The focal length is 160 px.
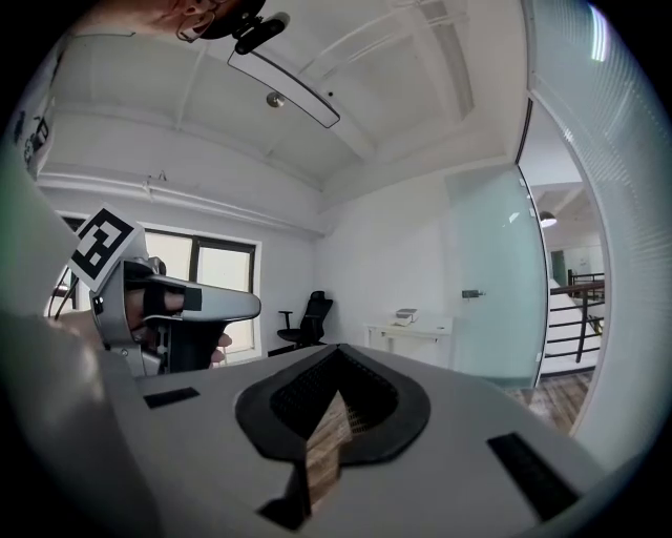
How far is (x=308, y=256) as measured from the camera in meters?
2.864

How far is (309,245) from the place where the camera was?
2910mm

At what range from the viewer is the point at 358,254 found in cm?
231.8

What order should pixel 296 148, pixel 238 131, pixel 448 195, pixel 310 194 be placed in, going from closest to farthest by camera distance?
pixel 448 195, pixel 238 131, pixel 296 148, pixel 310 194

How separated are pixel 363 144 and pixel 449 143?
1261 mm

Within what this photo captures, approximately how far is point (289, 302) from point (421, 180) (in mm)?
2632

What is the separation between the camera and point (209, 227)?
1781mm

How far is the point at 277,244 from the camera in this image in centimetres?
247.1

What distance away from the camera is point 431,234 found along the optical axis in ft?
5.498

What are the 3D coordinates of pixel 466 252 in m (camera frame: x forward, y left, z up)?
(1.387, -1.328, 0.149)

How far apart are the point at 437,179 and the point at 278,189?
2.345 meters

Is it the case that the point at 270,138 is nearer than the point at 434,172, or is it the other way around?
the point at 434,172

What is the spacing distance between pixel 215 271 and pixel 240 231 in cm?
68.8

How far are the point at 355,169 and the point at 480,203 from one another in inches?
82.01

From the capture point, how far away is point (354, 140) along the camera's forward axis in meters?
1.968

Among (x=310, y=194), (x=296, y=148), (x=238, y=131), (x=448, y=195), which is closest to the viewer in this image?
(x=448, y=195)

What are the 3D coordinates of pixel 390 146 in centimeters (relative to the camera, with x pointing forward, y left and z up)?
(214.7, -82.8, 195.6)

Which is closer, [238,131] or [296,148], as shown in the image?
[238,131]

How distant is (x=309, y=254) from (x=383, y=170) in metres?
1.921

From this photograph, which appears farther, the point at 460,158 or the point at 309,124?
the point at 309,124

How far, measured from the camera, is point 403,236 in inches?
74.60

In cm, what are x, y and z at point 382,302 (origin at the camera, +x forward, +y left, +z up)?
(202.2, -57.6, -46.3)

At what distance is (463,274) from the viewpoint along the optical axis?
1399mm
